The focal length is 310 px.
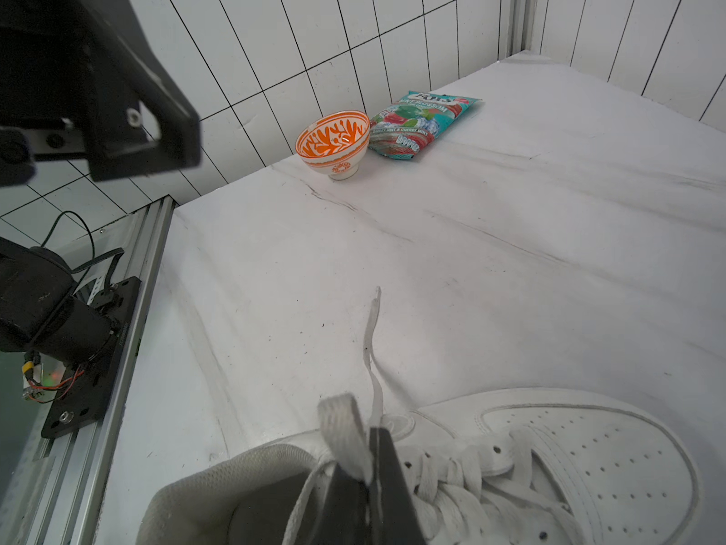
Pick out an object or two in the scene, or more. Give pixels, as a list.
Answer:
- lace (343, 425)

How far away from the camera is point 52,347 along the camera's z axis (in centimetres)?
33.9

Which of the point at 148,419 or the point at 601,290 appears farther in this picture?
the point at 148,419

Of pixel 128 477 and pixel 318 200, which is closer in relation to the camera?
pixel 128 477

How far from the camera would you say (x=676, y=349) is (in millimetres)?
220

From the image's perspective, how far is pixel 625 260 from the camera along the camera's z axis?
270 millimetres

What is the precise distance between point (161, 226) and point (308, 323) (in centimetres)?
37.8

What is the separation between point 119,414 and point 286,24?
546 millimetres

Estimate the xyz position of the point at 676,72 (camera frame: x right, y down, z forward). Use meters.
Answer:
(0.374, -0.221, 0.358)

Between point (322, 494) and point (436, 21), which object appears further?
point (436, 21)

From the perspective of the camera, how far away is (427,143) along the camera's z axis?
1.455 ft

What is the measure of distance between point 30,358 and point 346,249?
0.419 m

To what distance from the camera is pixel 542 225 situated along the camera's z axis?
0.316m

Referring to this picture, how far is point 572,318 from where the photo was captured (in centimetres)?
25.4

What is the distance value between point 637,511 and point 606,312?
0.497ft

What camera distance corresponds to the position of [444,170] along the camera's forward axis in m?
0.414

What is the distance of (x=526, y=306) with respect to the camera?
27.1cm

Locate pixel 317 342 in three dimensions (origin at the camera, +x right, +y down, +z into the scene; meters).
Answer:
(-0.046, 0.066, 0.312)
